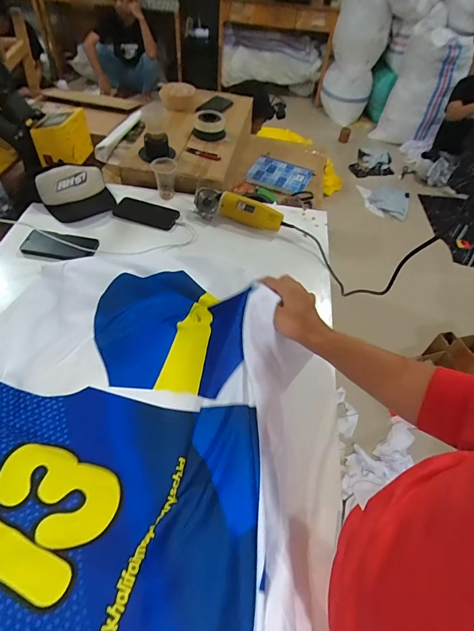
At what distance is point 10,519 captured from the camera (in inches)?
20.02

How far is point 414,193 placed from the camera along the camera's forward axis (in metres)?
2.49

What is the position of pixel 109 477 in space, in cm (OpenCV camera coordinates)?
(-19.4, 24.6, 57.2)

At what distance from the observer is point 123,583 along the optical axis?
0.45 metres

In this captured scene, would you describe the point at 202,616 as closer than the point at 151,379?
Yes

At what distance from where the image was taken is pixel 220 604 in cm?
47.4

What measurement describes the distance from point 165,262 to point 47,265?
0.26 m

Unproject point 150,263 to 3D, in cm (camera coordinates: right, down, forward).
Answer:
(-20.1, -12.0, 86.8)

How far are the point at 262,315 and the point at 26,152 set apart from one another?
3.284 feet

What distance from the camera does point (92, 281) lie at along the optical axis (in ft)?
2.69

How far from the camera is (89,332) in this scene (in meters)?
0.74

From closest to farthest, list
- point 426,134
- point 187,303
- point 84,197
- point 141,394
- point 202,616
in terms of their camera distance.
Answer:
1. point 202,616
2. point 141,394
3. point 187,303
4. point 84,197
5. point 426,134

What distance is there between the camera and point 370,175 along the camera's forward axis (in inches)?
99.75

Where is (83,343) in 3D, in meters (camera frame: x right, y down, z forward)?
(-0.298, 0.055, 0.728)

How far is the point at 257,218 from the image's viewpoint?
38.16 inches

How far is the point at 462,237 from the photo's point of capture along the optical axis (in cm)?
217.8

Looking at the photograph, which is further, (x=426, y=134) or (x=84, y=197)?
(x=426, y=134)

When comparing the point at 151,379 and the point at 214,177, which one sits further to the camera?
the point at 214,177

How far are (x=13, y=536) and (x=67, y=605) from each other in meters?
0.12

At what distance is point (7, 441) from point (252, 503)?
15.19 inches

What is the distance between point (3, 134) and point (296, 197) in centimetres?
89.6

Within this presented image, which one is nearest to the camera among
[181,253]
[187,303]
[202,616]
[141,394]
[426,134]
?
[202,616]

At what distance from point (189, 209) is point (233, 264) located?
9.24 inches
